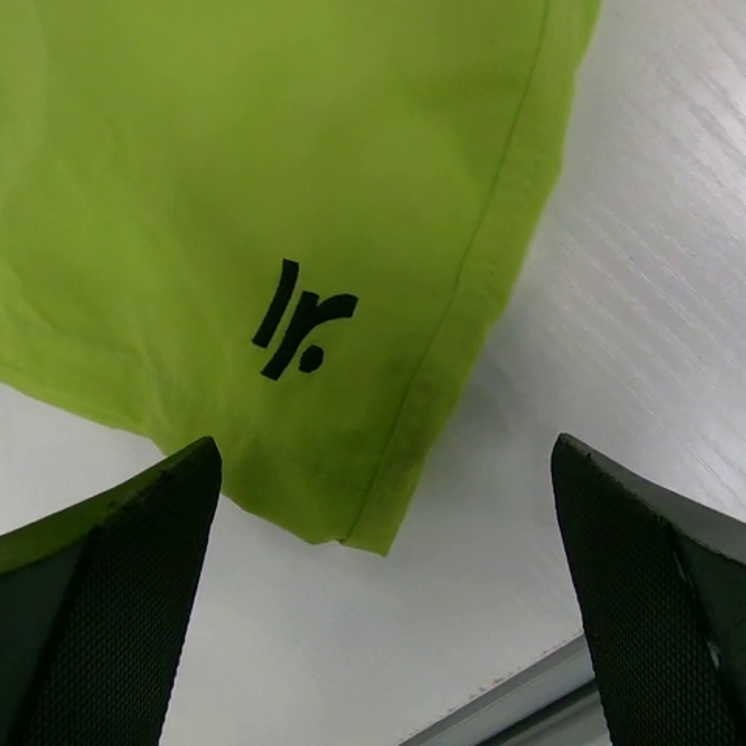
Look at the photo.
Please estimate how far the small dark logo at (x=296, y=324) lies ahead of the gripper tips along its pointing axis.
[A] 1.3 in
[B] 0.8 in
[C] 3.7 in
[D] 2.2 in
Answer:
[A]
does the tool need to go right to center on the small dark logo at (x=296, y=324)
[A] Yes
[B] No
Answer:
[B]
